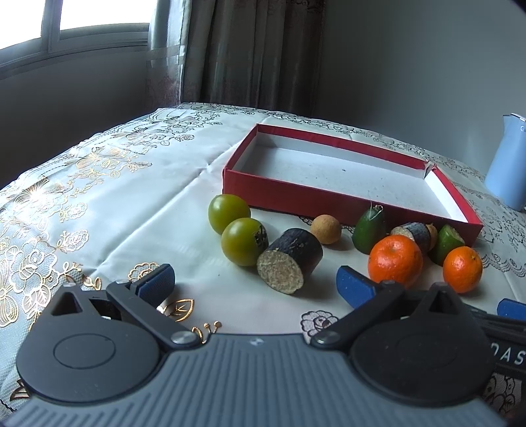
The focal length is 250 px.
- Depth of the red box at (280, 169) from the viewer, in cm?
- 31.5 centimeters from the camera.
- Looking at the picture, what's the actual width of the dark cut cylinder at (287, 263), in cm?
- That'd be about 3.2 centimeters.
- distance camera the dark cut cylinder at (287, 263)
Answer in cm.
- Estimated at 14.5 centimeters.
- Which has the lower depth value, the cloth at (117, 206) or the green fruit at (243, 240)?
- I'd say the green fruit.
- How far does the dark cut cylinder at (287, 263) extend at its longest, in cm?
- It comes to about 4.5 centimeters.
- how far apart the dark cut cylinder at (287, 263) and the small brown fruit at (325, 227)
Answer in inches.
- 2.6 inches or so.
